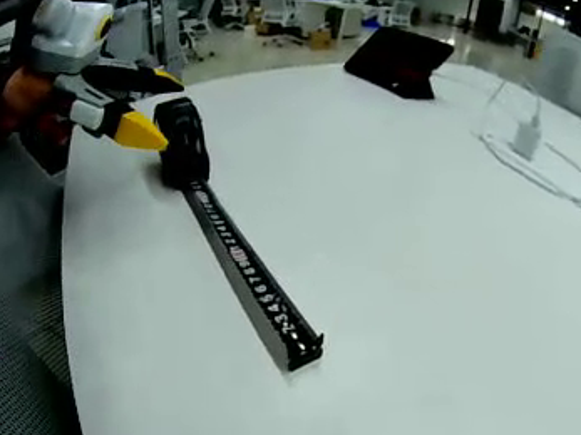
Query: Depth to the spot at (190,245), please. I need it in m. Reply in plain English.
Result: Roughly 0.286 m from the viewpoint.
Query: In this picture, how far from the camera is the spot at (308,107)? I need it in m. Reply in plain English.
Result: It's about 0.500 m away.
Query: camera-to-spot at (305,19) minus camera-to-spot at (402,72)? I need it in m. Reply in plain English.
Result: 3.513 m more distance.
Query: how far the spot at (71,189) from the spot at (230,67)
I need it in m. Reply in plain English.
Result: About 3.268 m apart.
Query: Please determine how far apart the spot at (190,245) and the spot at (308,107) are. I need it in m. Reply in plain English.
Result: roughly 0.300 m
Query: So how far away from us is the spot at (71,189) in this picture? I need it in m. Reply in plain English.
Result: Somewhere near 0.381 m.
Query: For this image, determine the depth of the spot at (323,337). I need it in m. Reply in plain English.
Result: 0.203 m, roughly.
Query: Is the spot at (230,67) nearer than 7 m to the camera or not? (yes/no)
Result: Yes
